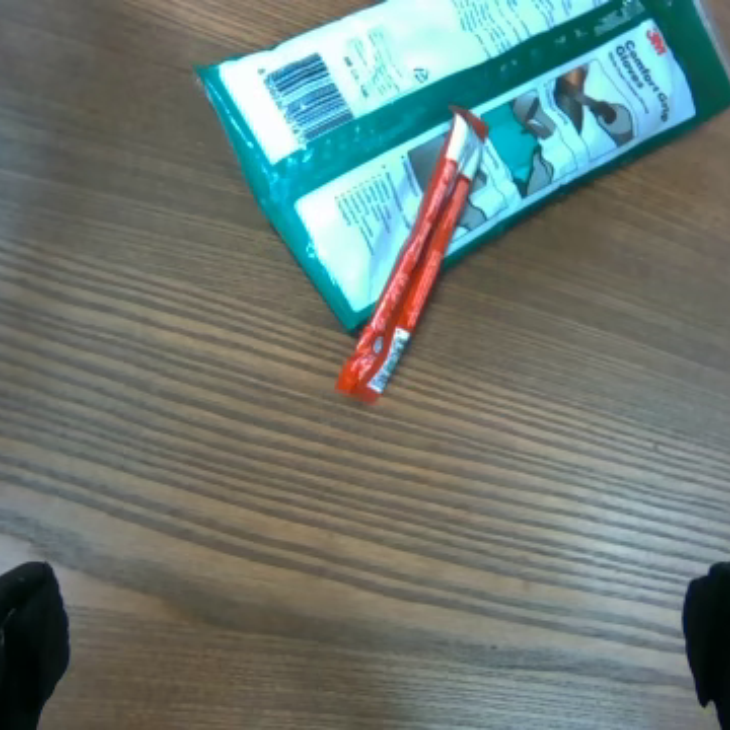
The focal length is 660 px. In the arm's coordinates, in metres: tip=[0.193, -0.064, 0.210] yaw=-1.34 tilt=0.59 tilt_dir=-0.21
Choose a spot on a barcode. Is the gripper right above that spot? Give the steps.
Barcode: pixel (299, 84)
Spot straight below the gripper: (253, 469)
Offset right in the picture ≈ 0.015 m
Offset up in the picture ≈ 0.182 m
Picture right, in the arm's axes = (cos(yaw), sin(yaw)) = (cos(-1.34), sin(-1.34)) = (0.229, -0.973)
Picture up, in the arm's axes = (-sin(yaw), cos(yaw)) = (0.973, 0.229)
Move = offset right · picture right + offset up · picture up = 0.015 · (0.229, -0.973) + 0.182 · (0.973, 0.229) = (0.181, 0.027) m
Target = tip + move = (0.193, -0.064) + (0.181, 0.027) = (0.374, -0.037) m
Distance to move = √(0.181² + 0.027²) = 0.183 m
Lined up (within 0.02 m)? 0.183 ≥ 0.02, so no
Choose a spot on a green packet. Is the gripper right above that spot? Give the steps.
Green packet: pixel (593, 78)
Spot straight below the gripper: (253, 469)
Offset right in the picture ≈ 0.177 m
Offset up in the picture ≈ 0.211 m
Picture right, in the arm's axes = (cos(yaw), sin(yaw)) = (cos(-1.34), sin(-1.34)) = (0.229, -0.973)
Picture up, in the arm's axes = (-sin(yaw), cos(yaw)) = (0.973, 0.229)
Move = offset right · picture right + offset up · picture up = 0.177 · (0.229, -0.973) + 0.211 · (0.973, 0.229) = (0.246, -0.124) m
Target = tip + move = (0.193, -0.064) + (0.246, -0.124) = (0.439, -0.188) m
Distance to move = √(0.246² + (-0.124)²) = 0.275 m
Lined up (within 0.02 m)? 0.275 ≥ 0.02, so no
